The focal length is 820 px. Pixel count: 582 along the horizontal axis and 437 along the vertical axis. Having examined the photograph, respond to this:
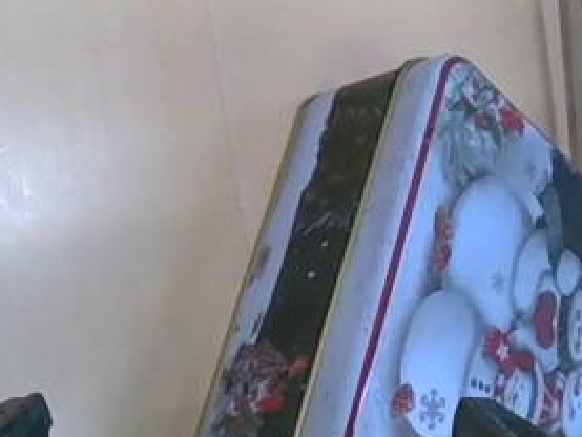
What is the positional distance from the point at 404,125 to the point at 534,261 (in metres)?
0.063

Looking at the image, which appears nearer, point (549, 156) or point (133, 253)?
point (133, 253)

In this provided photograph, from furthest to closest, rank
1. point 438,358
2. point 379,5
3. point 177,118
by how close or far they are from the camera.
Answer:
point 379,5 > point 177,118 > point 438,358

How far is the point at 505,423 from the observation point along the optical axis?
0.403 ft

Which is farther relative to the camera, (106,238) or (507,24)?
(507,24)

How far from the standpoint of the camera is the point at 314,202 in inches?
10.05

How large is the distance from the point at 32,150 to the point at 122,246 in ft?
0.121

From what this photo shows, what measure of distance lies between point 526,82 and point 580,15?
4.2cm

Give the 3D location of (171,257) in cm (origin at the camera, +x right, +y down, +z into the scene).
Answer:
(-3.7, 1.2, 25.2)

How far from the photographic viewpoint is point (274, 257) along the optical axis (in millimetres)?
258

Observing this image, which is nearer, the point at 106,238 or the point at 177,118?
the point at 106,238

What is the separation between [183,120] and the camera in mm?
261

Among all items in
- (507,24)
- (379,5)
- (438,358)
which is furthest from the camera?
(507,24)

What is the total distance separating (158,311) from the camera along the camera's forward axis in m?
0.247

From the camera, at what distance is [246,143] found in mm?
276

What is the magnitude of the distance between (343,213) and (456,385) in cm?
5.9

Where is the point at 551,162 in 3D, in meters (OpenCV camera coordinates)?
(0.086, -0.018, 0.275)

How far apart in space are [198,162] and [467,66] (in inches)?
3.41

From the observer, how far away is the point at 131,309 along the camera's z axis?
0.788ft

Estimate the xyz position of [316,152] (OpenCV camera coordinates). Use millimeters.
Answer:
(8, -20, 268)

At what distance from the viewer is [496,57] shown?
372 mm

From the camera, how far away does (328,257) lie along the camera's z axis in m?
0.237
